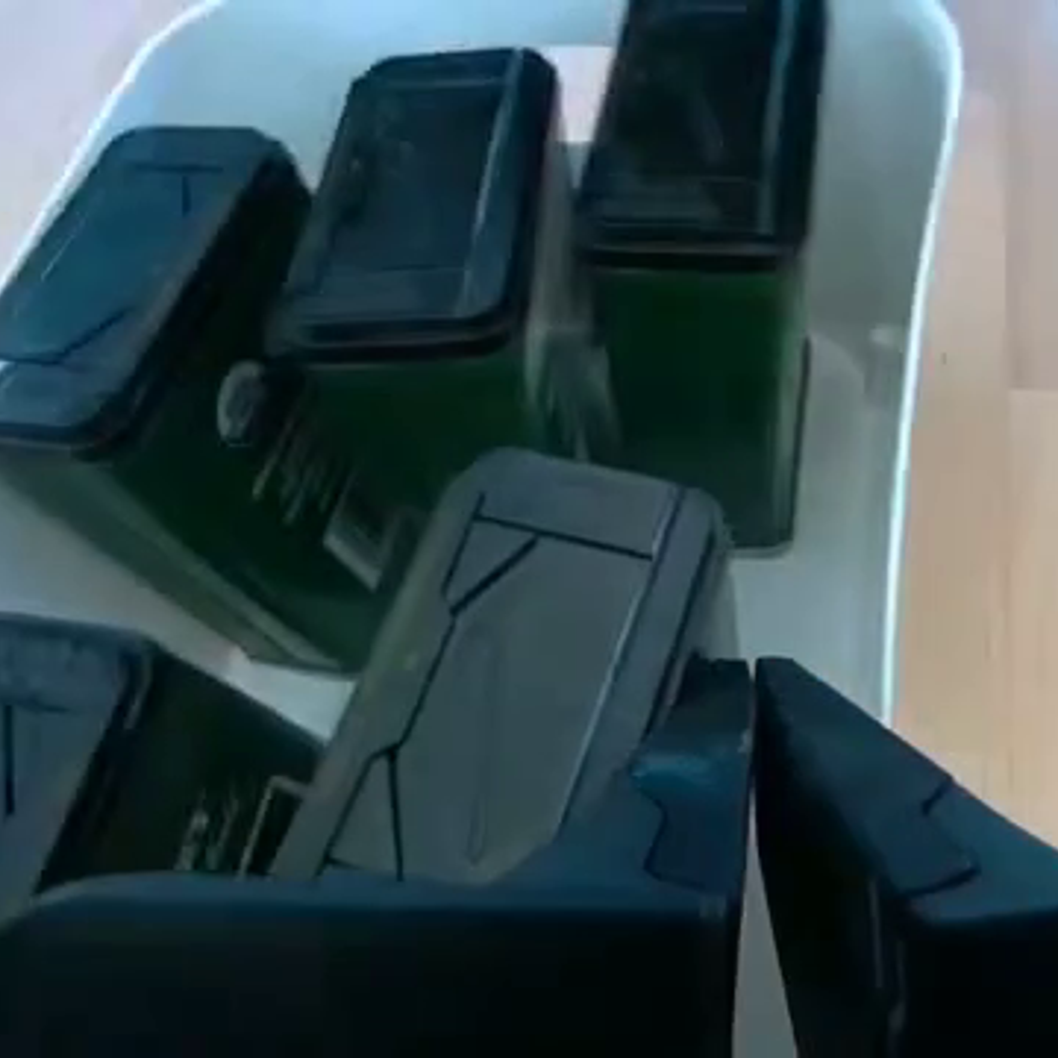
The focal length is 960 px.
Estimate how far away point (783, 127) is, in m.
0.128
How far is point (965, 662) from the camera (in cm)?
17.7
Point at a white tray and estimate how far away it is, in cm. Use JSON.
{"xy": [257, 60], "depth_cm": 16.9}
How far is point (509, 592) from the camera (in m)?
0.098
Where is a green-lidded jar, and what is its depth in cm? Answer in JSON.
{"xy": [700, 157], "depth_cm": 12.7}
